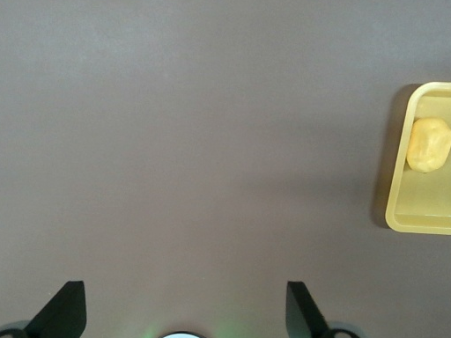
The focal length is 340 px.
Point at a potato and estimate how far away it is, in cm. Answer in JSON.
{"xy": [430, 144], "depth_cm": 53.8}
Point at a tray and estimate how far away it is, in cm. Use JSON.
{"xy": [399, 216], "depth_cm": 61.1}
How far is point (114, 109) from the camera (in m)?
0.592
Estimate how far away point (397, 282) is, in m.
0.652
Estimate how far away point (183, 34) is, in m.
0.552
